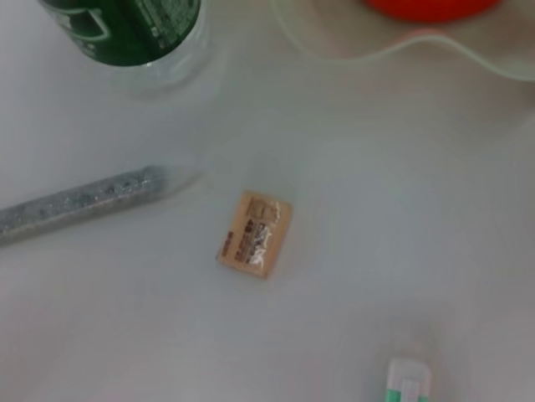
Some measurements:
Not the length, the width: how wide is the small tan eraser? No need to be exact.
2 centimetres.

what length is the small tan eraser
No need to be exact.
3 centimetres.

